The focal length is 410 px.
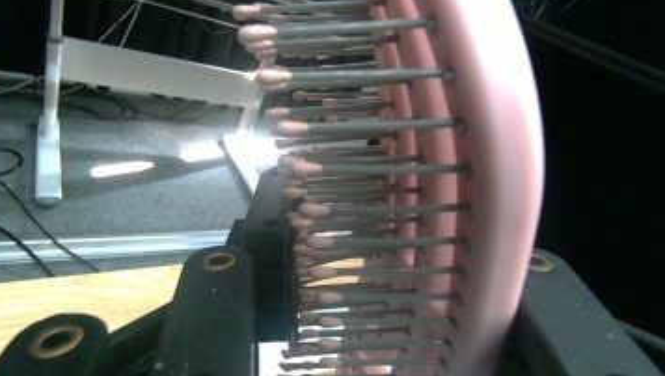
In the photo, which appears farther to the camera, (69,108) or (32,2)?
(69,108)

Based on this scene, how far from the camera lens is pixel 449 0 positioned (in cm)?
5.7

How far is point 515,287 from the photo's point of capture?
2.61 inches

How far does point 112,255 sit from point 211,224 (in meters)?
0.359

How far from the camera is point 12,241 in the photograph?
1061mm

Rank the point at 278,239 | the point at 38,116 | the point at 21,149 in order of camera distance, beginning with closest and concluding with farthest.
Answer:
the point at 278,239, the point at 21,149, the point at 38,116

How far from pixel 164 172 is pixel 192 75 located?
397 millimetres

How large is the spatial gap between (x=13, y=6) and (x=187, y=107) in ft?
2.722

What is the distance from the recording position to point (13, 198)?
3.853 ft

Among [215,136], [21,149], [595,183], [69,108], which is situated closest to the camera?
[595,183]

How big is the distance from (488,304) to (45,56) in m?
1.655

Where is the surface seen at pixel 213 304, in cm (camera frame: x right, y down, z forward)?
(-1.9, 1.9, 6.4)

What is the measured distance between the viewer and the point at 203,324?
6.0 cm

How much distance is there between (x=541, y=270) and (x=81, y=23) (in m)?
1.836

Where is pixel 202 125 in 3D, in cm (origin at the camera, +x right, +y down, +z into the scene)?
(-64.6, -30.8, 197.1)

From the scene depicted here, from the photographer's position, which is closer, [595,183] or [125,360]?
[125,360]

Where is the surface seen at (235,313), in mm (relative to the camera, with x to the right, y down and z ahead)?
(-15, 19, 62)

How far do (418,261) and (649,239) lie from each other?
1227 millimetres

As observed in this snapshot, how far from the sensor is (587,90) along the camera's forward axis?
1109 millimetres

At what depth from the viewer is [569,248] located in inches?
45.98

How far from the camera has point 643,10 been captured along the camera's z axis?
1.035 metres

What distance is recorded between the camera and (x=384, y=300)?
0.074 meters

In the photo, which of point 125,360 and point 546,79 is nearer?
point 125,360
